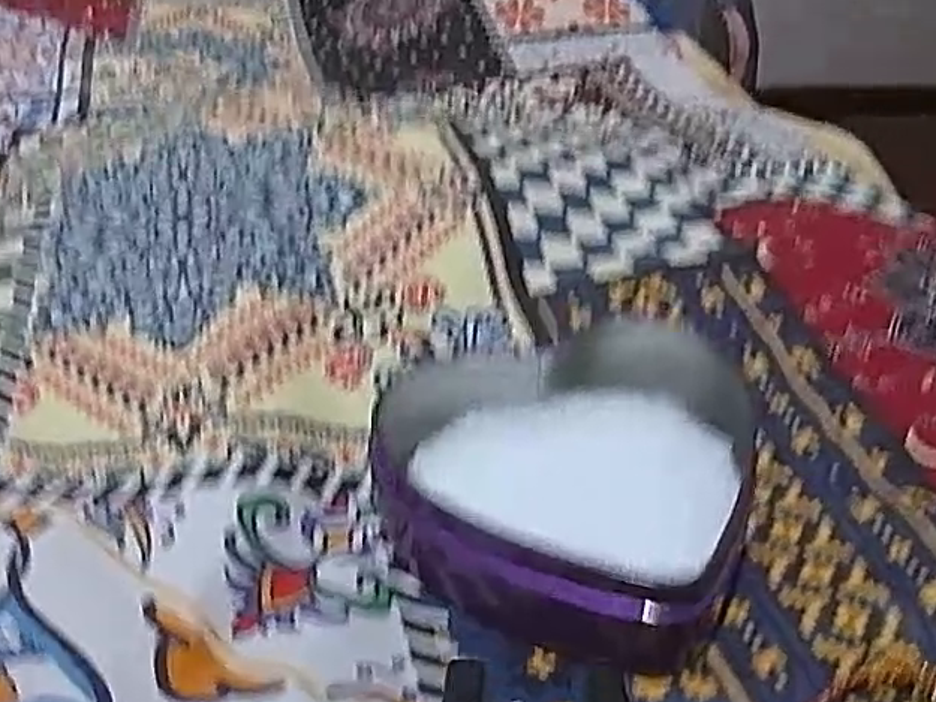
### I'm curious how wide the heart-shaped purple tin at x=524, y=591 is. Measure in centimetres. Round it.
Around 9 centimetres across.

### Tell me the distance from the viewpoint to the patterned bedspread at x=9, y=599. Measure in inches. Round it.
That's 7 inches.

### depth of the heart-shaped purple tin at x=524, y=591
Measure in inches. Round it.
I'd estimate 8 inches.

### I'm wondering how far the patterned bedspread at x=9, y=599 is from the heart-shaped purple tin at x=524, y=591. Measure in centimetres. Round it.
Around 12 centimetres.

